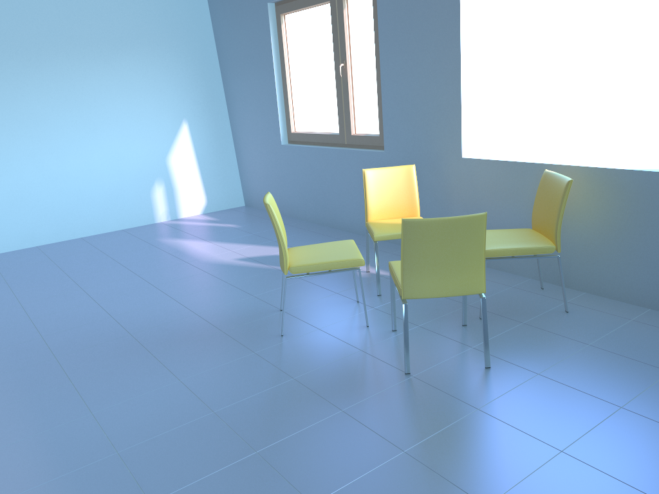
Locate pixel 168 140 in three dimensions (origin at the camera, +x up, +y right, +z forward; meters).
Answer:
(1.09, -1.65, 5.85)

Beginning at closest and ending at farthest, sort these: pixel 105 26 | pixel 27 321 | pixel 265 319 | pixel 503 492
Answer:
1. pixel 503 492
2. pixel 265 319
3. pixel 27 321
4. pixel 105 26

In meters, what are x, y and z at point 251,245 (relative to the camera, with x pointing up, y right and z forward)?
(0.01, -0.64, 4.75)

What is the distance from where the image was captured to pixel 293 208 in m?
5.56

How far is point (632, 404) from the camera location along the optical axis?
7.05ft

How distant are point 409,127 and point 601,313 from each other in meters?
1.83

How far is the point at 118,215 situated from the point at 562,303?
4.26 meters

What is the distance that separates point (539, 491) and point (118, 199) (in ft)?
16.0

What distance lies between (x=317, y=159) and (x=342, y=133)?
1.27 feet

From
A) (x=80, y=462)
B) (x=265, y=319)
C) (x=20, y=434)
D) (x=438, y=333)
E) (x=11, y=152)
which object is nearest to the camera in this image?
(x=80, y=462)

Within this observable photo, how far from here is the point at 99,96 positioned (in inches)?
214

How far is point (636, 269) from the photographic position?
9.69 feet

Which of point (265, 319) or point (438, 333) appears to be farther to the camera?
point (265, 319)

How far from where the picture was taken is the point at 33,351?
303cm

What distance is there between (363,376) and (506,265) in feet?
5.11

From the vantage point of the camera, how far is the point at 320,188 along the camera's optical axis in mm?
5110

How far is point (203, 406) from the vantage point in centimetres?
237

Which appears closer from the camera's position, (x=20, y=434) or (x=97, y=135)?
(x=20, y=434)

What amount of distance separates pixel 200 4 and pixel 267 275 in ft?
11.6

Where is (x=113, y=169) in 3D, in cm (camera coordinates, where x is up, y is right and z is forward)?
(75, -210, 555)

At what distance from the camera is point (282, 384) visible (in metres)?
2.49

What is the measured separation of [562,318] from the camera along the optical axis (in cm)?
292

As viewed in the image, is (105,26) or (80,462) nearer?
(80,462)
